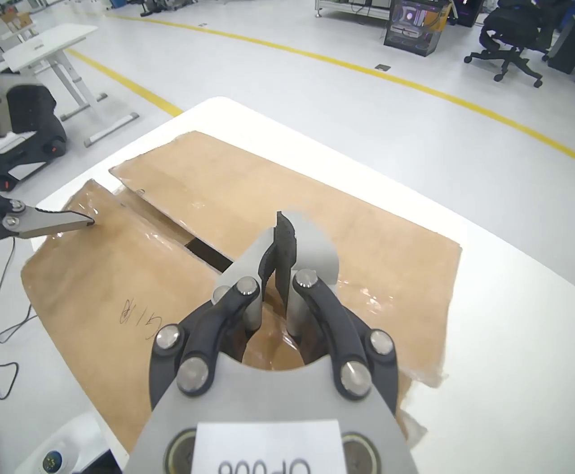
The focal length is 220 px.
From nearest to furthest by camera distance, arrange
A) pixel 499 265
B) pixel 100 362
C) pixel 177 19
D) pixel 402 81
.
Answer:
pixel 100 362
pixel 499 265
pixel 402 81
pixel 177 19

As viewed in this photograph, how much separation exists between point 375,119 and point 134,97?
212.9cm

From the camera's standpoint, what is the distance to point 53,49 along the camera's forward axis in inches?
44.70

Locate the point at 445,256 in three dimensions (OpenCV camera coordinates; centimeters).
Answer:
(12.7, 2.1, 15.7)

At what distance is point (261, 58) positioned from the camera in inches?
85.06

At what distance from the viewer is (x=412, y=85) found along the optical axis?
1.701m

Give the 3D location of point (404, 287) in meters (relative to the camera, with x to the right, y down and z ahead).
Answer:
(0.088, 0.041, 0.146)

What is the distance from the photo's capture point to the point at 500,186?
112.1 centimetres

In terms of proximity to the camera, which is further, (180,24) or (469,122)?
(180,24)

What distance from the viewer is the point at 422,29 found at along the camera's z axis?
1873 mm

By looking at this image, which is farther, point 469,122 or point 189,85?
point 189,85

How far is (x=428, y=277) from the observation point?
14.9 cm

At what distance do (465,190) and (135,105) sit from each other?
257.7 cm

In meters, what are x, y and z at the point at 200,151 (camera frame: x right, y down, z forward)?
(-0.091, -0.090, 0.251)

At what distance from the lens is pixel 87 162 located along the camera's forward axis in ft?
4.953

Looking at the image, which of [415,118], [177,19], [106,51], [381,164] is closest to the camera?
[381,164]

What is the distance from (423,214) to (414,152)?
1.204 meters

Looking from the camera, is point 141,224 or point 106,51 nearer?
point 141,224

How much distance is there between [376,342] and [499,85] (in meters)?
2.801

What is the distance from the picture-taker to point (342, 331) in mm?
69

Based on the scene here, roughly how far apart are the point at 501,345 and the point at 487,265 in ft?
0.376

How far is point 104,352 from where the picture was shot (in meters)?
0.147

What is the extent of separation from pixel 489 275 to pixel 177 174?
0.448 m
